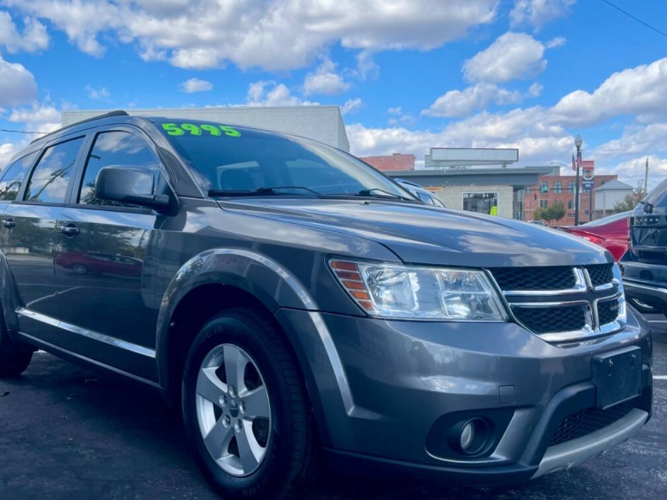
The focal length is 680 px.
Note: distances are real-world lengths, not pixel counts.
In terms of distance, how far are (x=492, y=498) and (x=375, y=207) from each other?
1.41 metres

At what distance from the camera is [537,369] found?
92.9 inches

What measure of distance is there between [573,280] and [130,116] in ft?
8.35

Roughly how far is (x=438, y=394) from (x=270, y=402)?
68 centimetres

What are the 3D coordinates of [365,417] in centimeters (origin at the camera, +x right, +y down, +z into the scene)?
(11, 58, 237)

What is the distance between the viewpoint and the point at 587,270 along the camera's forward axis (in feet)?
9.17

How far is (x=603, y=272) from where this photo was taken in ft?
9.59

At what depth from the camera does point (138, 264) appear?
330cm

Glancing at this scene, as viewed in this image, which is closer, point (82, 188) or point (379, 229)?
point (379, 229)

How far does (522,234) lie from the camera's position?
9.34 feet

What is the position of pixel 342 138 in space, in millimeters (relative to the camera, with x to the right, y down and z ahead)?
(475, -6340, 38578)

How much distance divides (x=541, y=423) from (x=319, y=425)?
767 millimetres

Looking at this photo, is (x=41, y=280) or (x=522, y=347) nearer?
(x=522, y=347)

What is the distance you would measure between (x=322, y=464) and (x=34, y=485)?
1412 mm

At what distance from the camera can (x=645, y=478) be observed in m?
3.22

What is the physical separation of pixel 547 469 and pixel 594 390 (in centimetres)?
35

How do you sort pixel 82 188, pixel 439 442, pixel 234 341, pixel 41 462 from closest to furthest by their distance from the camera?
pixel 439 442 < pixel 234 341 < pixel 41 462 < pixel 82 188

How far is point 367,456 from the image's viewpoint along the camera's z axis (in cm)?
239

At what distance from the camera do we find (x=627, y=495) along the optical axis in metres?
3.04

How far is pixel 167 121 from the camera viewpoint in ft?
12.2

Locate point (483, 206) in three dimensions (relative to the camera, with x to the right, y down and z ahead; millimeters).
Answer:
(7208, -2078, 33028)

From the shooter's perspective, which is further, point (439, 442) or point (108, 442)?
point (108, 442)

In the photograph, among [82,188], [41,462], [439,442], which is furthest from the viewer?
[82,188]
